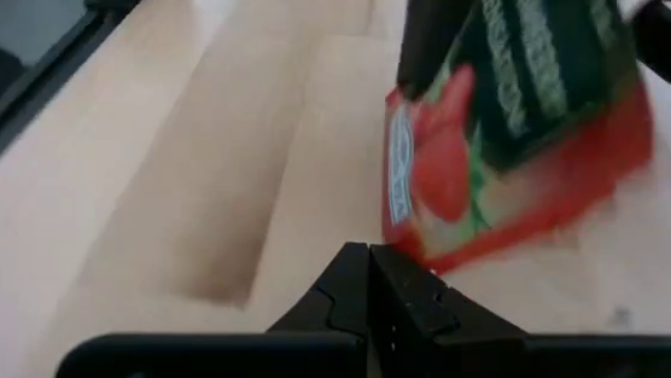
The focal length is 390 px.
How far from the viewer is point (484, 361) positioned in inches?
1.75

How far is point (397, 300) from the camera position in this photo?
0.248ft

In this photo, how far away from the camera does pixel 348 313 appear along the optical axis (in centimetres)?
6.6

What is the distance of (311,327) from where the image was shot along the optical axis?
0.061 meters

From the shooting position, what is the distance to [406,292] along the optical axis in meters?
0.075

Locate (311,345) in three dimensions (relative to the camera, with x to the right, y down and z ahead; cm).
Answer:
(-0.2, 1.4, 3.5)

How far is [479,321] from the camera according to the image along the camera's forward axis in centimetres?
6.3

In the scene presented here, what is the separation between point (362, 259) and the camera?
0.092m

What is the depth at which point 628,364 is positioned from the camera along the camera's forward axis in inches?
1.45

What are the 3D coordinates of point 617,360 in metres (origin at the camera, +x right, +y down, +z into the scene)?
(0.026, 0.016, 0.037)

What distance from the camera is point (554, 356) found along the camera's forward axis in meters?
0.036

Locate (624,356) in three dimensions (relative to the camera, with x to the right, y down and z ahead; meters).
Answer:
(0.027, 0.015, 0.036)
